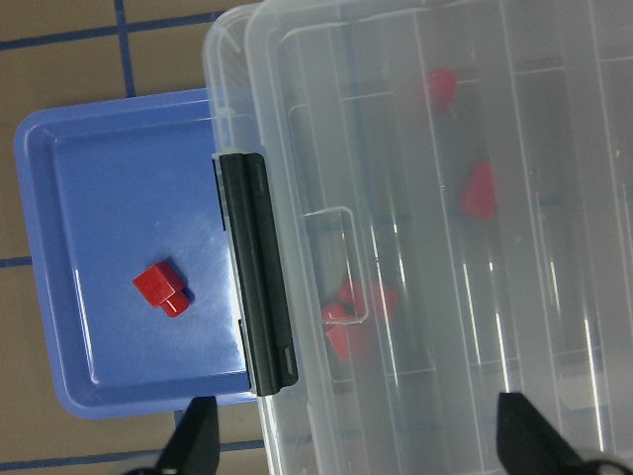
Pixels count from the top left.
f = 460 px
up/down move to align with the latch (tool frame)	Up 0.01m.
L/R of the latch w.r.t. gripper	Left.
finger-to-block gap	0.36m.
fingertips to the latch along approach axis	0.17m.
